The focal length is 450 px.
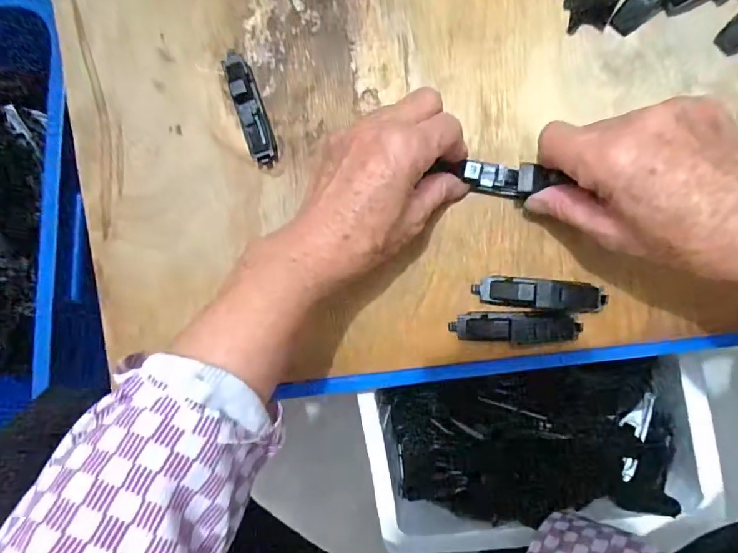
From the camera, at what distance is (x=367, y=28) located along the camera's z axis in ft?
1.026

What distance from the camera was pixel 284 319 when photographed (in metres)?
0.226

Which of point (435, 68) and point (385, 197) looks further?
point (435, 68)

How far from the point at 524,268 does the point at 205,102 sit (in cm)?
25.7

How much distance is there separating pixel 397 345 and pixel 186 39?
0.270 metres

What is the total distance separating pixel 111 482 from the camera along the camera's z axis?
0.599 ft

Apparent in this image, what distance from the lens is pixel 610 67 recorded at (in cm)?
29.2

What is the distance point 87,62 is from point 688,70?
41.8cm

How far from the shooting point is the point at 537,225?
0.996 feet

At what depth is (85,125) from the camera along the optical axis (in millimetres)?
344

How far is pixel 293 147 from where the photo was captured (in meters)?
0.324

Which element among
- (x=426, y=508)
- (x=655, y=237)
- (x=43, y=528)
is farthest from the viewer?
(x=426, y=508)

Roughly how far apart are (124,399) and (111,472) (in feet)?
0.105

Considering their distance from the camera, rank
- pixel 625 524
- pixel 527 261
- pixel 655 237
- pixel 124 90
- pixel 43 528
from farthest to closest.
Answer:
pixel 625 524, pixel 124 90, pixel 527 261, pixel 655 237, pixel 43 528

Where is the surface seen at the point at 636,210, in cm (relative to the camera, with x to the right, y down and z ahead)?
(13.0, -3.2, 22.0)

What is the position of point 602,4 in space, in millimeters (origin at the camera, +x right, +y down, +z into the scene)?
(150, -175, 290)

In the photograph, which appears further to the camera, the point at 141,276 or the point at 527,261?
the point at 141,276

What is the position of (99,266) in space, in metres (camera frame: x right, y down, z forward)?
(-0.209, -0.008, 0.351)

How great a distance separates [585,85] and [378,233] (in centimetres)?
17.7

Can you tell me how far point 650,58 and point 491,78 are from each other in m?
0.098

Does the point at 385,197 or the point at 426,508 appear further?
the point at 426,508

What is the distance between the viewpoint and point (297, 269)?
23.4cm

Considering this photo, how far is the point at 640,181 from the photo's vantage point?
21.5cm
